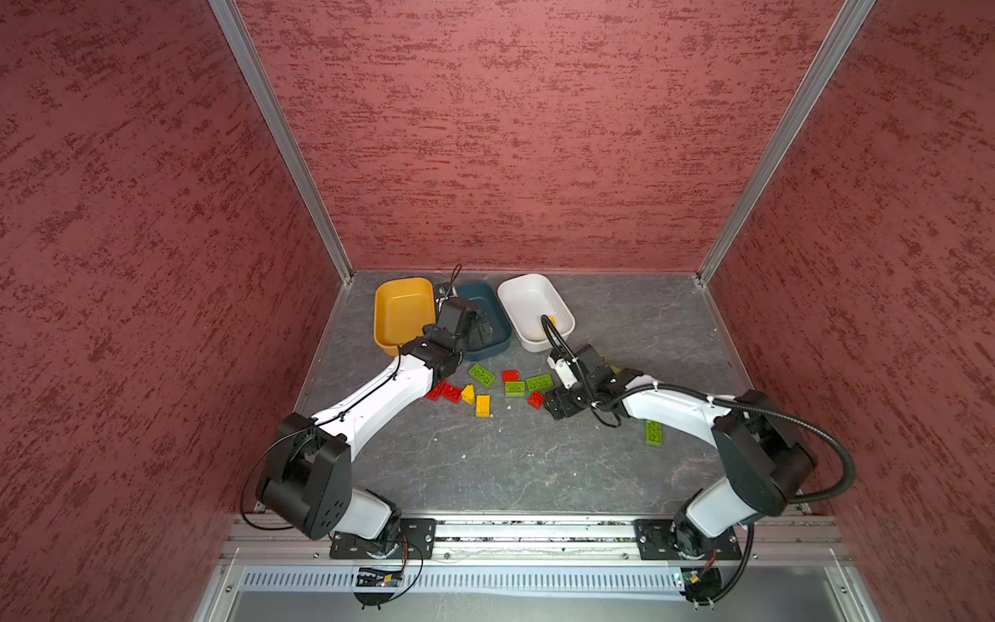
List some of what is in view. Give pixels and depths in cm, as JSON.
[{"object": "green tilted brick", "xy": [477, 371], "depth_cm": 98.5}, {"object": "red brick left cluster", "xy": [452, 394], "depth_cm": 94.6}, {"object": "yellow upright brick", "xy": [483, 402], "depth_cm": 94.2}, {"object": "green brick under red", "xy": [511, 388], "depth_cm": 95.9}]
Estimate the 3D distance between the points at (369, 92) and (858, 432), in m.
1.235
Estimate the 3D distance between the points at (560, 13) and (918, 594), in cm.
119.8
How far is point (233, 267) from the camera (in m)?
0.764
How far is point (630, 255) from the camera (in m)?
1.222
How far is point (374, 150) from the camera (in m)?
0.949
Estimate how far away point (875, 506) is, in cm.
69.3
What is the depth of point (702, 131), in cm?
91.5
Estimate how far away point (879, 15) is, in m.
0.695
